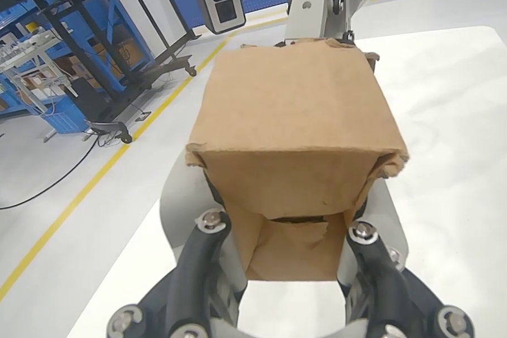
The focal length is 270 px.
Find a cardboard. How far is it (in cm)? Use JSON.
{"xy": [294, 132], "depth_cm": 8.2}
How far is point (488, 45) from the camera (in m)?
0.53
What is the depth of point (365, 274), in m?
0.08
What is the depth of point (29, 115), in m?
3.40
